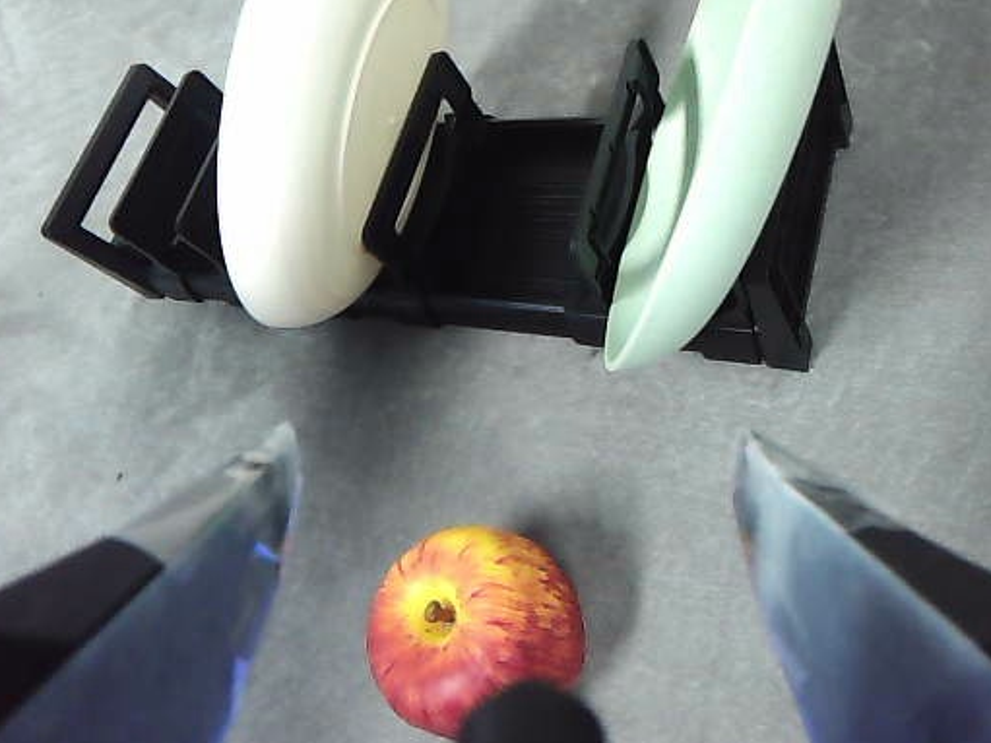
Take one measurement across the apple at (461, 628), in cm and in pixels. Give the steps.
Actual size: about 7.5 cm
Endpoints: (370, 668), (571, 580)
Size in the image = sqrt((571 - 370)^2 + (668 - 580)^2) = 219 px
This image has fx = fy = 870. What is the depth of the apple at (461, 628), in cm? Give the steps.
Depth = focal length * actual size / size in the image = 870 * 7.5 / 219 = 29.8 cm
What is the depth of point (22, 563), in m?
0.48
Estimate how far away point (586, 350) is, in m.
0.39
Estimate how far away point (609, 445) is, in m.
0.37
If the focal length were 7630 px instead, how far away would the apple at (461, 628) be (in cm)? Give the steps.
Depth = focal length * actual size / size in the image = 7630 * 7.5 / 219 = 261.3 cm
